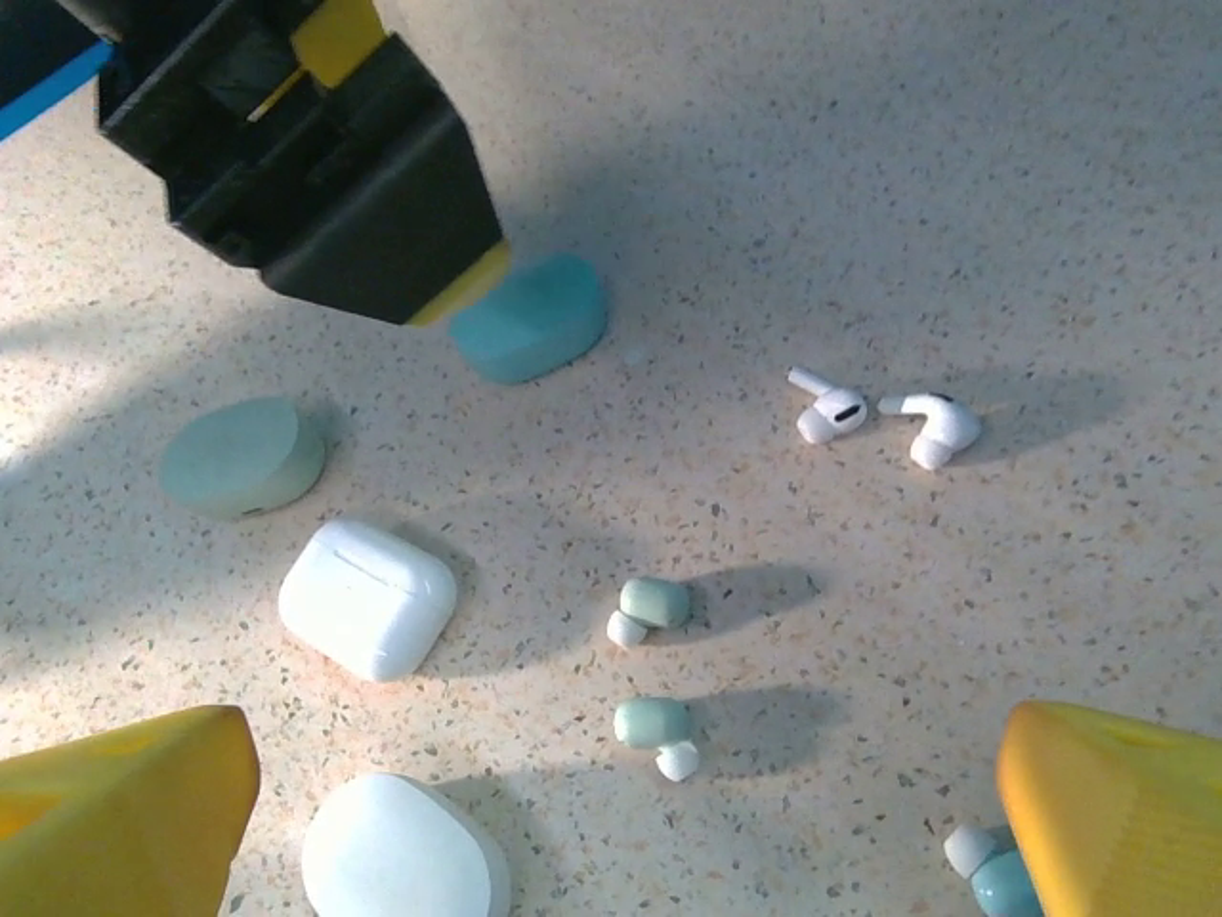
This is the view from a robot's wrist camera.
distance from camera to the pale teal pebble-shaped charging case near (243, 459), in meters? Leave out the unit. 0.276
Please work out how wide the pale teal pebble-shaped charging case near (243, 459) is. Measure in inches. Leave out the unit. 1.7
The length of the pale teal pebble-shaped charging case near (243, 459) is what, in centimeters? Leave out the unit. 6.1
